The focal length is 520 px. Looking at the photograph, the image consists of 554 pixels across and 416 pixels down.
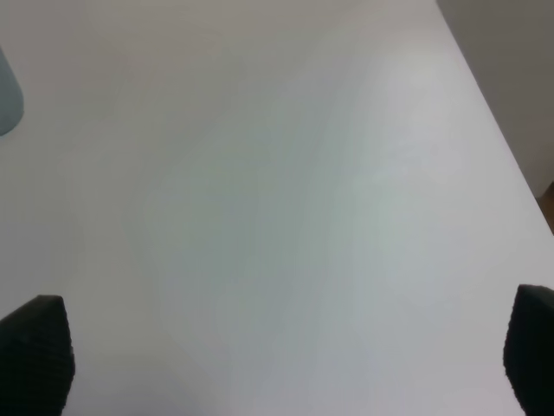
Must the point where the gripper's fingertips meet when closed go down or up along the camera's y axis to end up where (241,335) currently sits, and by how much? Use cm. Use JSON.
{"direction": "down", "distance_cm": 5.1}

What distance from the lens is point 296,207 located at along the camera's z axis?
1.349ft

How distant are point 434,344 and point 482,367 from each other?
0.104 feet

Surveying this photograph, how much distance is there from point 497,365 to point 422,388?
0.053m

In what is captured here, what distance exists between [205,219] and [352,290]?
12.4 centimetres

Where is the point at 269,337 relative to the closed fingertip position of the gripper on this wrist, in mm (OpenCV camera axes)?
(-8, 52, 225)

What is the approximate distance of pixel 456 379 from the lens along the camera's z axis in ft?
1.082

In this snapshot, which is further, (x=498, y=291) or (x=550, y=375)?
(x=498, y=291)

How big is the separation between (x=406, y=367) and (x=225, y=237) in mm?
156

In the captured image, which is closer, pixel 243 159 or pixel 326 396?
pixel 326 396

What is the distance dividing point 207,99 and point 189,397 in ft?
0.905

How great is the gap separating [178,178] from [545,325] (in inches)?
13.80

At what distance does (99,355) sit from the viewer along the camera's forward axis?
1.099ft

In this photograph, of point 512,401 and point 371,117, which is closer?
point 512,401

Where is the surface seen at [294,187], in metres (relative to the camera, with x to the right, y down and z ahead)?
(0.016, -0.019, 0.424)

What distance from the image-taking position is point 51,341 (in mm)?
108

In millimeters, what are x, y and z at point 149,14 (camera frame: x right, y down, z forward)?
(-137, -214, 573)

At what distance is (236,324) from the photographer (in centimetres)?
35.0

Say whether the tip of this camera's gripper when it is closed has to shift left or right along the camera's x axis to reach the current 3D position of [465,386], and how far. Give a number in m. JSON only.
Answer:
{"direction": "right", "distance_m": 0.113}

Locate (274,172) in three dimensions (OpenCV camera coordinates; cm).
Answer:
(0.0, -3.2, 43.4)

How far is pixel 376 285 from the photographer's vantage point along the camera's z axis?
0.370m

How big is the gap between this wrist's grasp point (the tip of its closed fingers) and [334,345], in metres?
0.232

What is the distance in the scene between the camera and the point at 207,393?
1.054ft

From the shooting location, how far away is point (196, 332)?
0.346 m

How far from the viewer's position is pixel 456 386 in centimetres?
32.7

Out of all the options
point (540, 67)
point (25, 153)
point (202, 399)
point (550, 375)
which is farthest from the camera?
point (540, 67)

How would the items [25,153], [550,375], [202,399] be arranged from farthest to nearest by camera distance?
[25,153]
[202,399]
[550,375]
